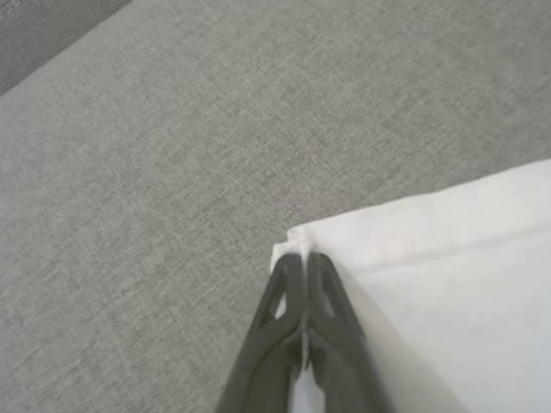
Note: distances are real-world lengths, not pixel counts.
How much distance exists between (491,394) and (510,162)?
0.059 meters

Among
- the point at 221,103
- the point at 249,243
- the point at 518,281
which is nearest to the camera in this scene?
the point at 518,281

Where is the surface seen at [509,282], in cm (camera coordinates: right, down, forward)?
(5.5, 1.8, 9.0)

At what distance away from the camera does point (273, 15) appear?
0.149 metres

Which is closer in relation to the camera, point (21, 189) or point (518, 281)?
point (518, 281)

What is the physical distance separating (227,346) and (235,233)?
0.103 feet

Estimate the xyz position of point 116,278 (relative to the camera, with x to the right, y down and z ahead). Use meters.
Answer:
(-0.047, 0.021, 0.120)

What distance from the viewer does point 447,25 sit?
0.127m

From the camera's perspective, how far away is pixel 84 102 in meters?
0.159

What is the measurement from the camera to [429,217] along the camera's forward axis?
102mm

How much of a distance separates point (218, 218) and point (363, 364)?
0.065m

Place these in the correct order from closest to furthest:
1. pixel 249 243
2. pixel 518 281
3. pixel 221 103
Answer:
pixel 518 281 → pixel 249 243 → pixel 221 103

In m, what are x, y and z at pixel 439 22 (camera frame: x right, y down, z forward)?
(0.053, -0.059, 0.128)

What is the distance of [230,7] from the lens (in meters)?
0.158

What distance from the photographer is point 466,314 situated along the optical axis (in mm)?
90

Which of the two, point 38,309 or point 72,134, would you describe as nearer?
point 38,309

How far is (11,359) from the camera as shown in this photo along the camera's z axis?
11.9 centimetres

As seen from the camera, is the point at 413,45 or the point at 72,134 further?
the point at 72,134

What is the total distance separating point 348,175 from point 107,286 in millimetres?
77

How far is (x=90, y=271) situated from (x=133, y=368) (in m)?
0.034

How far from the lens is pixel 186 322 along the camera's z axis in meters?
0.109

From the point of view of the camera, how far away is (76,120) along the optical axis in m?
0.155

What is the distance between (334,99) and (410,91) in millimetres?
23
